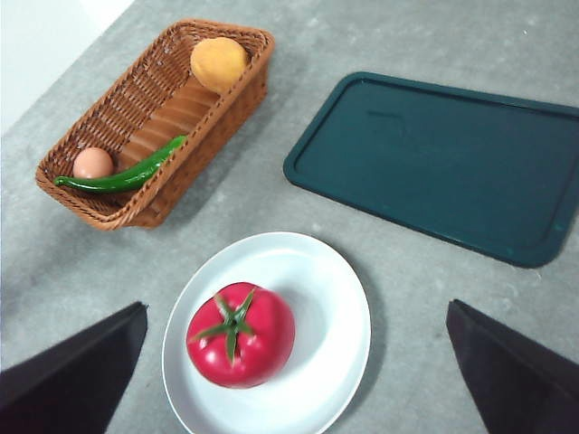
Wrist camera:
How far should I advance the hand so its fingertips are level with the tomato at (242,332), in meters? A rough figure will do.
0.14 m ahead.
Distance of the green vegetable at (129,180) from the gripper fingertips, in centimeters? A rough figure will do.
That's about 40 cm.
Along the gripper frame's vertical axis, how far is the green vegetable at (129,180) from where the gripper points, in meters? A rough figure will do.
Move the gripper 0.06 m down.
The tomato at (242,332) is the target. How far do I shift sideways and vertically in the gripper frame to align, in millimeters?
Shift 41 mm left and 115 mm down.
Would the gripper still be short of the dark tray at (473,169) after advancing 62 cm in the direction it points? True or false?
False.
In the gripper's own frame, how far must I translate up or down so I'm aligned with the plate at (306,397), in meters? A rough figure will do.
Go 0.17 m down.
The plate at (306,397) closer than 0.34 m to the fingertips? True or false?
True.
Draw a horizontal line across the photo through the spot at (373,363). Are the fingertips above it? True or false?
True.
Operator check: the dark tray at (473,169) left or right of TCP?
My answer: right.
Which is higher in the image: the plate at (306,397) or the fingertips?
The fingertips are higher in the image.
